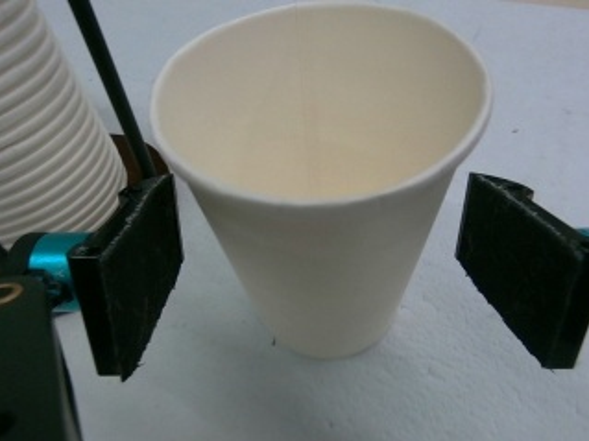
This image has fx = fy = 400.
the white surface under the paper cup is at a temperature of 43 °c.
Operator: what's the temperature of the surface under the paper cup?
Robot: the surface is at 43 °c.
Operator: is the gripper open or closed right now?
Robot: it's open
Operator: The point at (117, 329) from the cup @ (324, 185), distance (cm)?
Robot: Approx. 8.9 centimeters.
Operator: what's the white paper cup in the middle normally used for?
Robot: holding drinks
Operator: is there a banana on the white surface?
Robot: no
